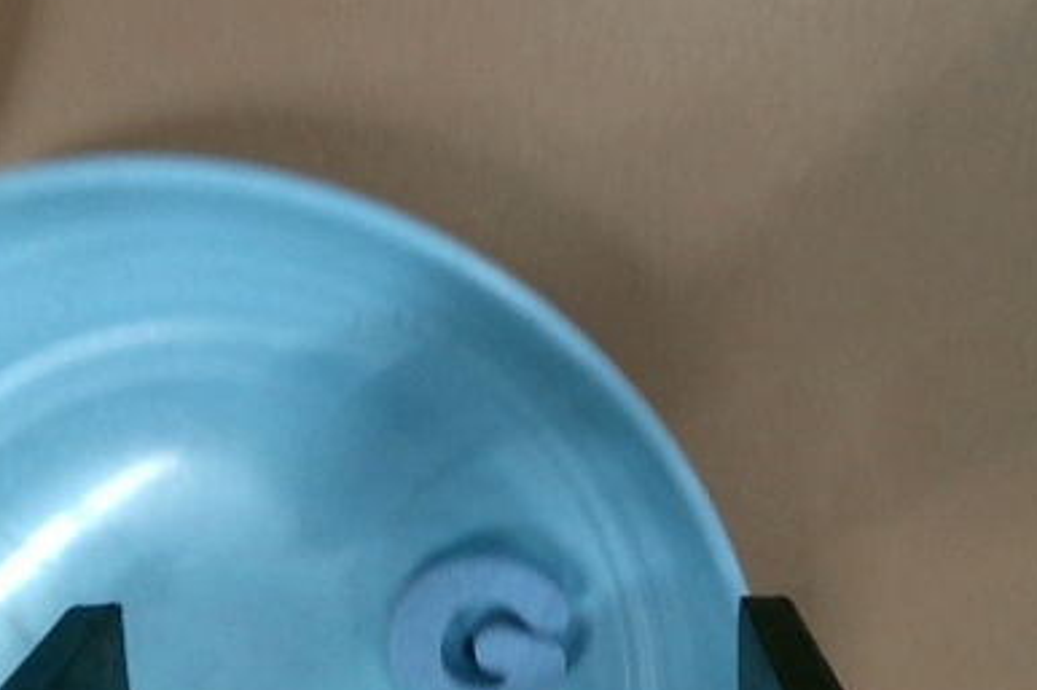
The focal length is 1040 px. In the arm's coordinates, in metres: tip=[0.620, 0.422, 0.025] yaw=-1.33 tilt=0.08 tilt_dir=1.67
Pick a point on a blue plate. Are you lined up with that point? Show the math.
Blue plate: pixel (41, 401)
Spot straight below the gripper: (444, 575)
Offset right in the picture ≈ -0.073 m
Offset up in the picture ≈ 0.028 m
Picture right, in the arm's axes = (cos(yaw), sin(yaw)) = (cos(-1.33), sin(-1.33)) = (0.238, -0.971)
Picture up, in the arm's axes = (-sin(yaw), cos(yaw)) = (0.971, 0.238)
Move = offset right × picture right + offset up × picture up = -0.073 × (0.238, -0.971) + 0.028 × (0.971, 0.238) = (0.010, 0.078) m
New position = tip + move = (0.620, 0.422) + (0.010, 0.078) = (0.630, 0.500) m
Length of the move = √(0.010² + 0.078²) = 0.079 m
Lined up (within 0.02 m)? 0.079 ≥ 0.02, so no
